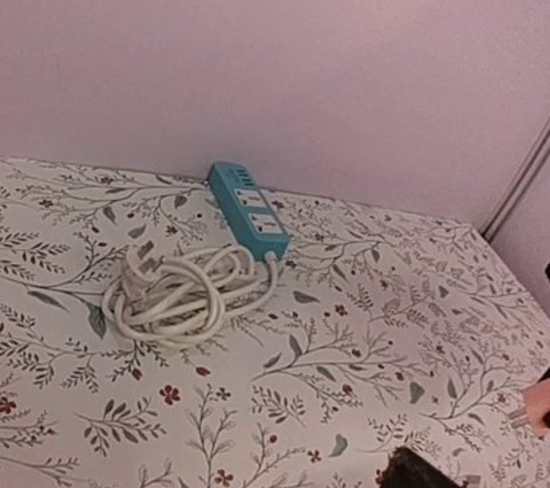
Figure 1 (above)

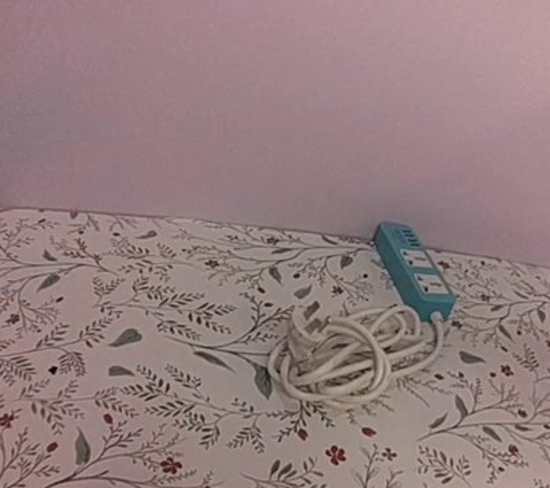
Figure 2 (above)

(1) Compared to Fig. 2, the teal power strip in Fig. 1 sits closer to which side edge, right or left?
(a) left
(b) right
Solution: a
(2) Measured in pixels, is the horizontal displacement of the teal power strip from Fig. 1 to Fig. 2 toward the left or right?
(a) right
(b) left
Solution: a
